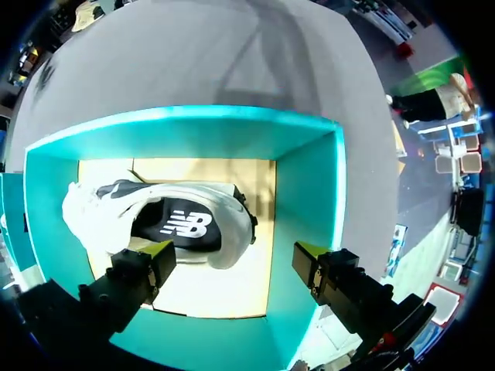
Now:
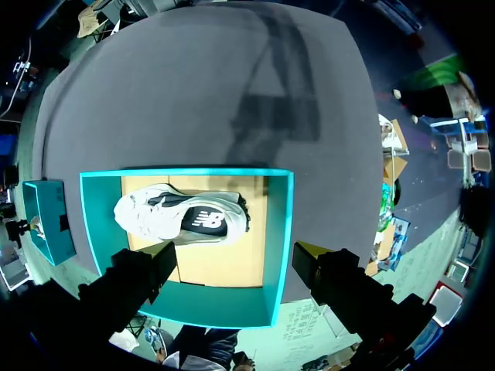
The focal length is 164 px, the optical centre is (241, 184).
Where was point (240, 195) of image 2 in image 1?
[237, 187]
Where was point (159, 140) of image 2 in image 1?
hidden
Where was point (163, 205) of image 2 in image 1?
[113, 195]
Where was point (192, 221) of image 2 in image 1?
[160, 226]
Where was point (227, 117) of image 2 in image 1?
[220, 82]
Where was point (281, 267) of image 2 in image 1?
hidden
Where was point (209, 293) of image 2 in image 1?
[192, 326]
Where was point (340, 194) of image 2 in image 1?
[361, 189]
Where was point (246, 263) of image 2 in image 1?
[243, 288]
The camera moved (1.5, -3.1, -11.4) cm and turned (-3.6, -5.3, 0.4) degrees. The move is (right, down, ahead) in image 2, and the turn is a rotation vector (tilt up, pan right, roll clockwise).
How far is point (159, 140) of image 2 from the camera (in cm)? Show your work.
In image 1: hidden, so can't triangulate
Estimated depth ≈ 32.9 cm
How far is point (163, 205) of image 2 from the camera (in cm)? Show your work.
In image 1: (113, 195)
Lens distortion: too large to triangulate
Estimated depth ≈ 25.3 cm
